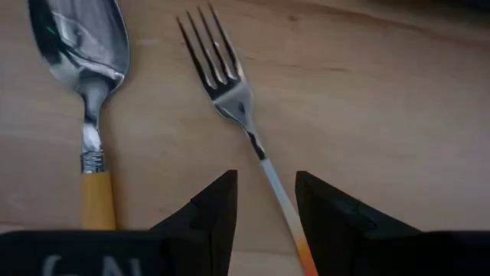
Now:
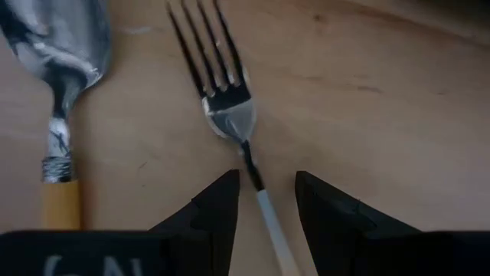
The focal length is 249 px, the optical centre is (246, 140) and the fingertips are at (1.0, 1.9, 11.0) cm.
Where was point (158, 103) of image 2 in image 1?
[172, 100]
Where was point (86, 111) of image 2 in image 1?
[113, 112]
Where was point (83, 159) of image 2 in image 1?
[112, 153]
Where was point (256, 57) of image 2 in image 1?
[248, 53]
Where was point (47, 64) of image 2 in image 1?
[80, 74]
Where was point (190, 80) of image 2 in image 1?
[197, 79]
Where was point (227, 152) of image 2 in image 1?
[234, 135]
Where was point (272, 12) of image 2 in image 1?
[256, 17]
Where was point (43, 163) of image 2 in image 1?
[81, 158]
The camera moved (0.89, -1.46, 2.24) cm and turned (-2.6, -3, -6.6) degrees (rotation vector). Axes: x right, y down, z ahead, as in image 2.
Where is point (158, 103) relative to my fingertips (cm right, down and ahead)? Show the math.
Match in image 1: (172, 100)
Lens distortion: small
With the camera's turn undone = (172, 100) rotated by (2.6, 3, 6.6) degrees = (191, 81)
Shift in x = 191 − 158 = 33 px
Pixels from centre = 191 − 246 = -55 px
Depth = (focal length × move right − pixels from centre × move ahead) ÷ shift = (249 × 0.89 − (-55) × 2.24) ÷ 33 = (221.61 − (-123.2)) ÷ 33 = 344.81 ÷ 33 = 10.4 cm
Right of the camera = (x − centre x) × depth ÷ focal length = (158 − 246) × 10.4 ÷ 249 = -3.7 cm
Down from the camera = (y − centre y) × depth ÷ focal length = (103 − 140) × 10.4 ÷ 249 = -1.5 cm
From the fingertips = (right, down, depth) − fingertips = (-3.7, -1.5, 10.4) − (1.0, 1.9, 11.0) = (-4.7, -3.4, -0.6) cm
Between the fingers? no
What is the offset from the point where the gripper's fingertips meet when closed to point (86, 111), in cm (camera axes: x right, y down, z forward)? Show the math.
Match in image 1: (113, 112)
Lens distortion: small
With the camera's turn undone = (113, 112) rotated by (2.6, 3, 6.6) degrees = (133, 87)
Shift in x = 133 − 86 = 47 px
Pixels from centre = 133 − 246 = -113 px
Depth = (focal length × move right − pixels from centre × move ahead) ÷ shift = (249 × 0.89 − (-113) × 2.24) ÷ 47 = (221.61 − (-253.12)) ÷ 47 = 474.73 ÷ 47 = 10.1 cm
Right of the camera = (x − centre x) × depth ÷ focal length = (86 − 246) × 10.1 ÷ 249 = -6.5 cm
Down from the camera = (y − centre y) × depth ÷ focal length = (111 − 140) × 10.1 ÷ 249 = -1.2 cm
From the fingertips = (right, down, depth) − fingertips = (-6.5, -1.2, 10.1) − (1.0, 1.9, 11.0) = (-7.5, -3.1, -0.9) cm
Between the fingers? no
